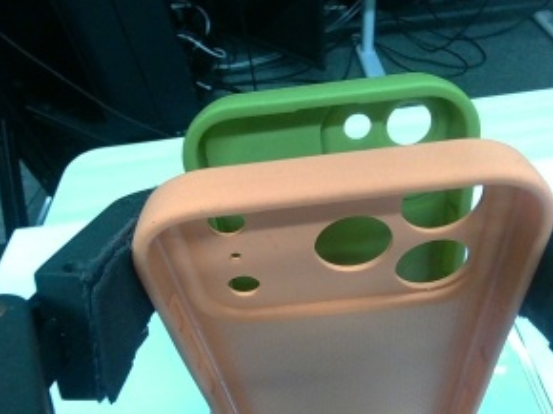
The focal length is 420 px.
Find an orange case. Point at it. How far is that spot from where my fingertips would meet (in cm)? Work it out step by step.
Where the fingertips would meet: at (332, 212), depth ~ 11.4 cm
Orange case: at (309, 334), depth ~ 9.7 cm
Forward = object depth - fingertip depth = 9.7 - 11.4 = -1.7 cm
Right of the fingertips ~ -0.7 cm
Down from the fingertips ~ 2.8 cm
Straight-line distance = sqrt(forward**2 + right**2 + down**2) = sqrt((-1.7)**2 + (-0.7)**2 + 2.8**2) = 3.3 cm
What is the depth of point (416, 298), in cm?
9.1
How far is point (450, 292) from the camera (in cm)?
9.0
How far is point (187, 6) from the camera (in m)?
1.438
